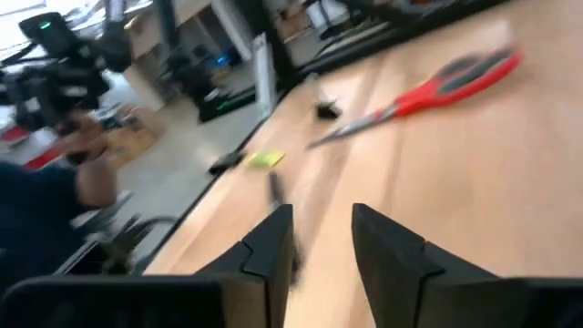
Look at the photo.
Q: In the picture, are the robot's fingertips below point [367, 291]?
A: No
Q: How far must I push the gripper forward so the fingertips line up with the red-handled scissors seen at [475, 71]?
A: 161 millimeters
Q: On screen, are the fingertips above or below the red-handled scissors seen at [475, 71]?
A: Below
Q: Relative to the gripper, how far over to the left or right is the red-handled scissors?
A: Right by 143 millimeters
